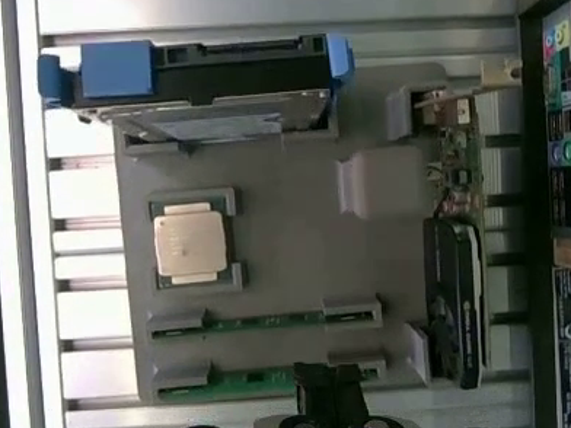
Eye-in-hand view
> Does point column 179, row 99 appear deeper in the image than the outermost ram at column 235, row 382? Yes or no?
no
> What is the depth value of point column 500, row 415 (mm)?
approx. 384 mm
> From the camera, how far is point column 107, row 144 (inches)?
approx. 14.8 in
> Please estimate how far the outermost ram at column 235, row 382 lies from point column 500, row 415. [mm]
approx. 181 mm
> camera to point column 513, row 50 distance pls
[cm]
approx. 37.5 cm
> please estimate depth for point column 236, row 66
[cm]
approx. 22.1 cm
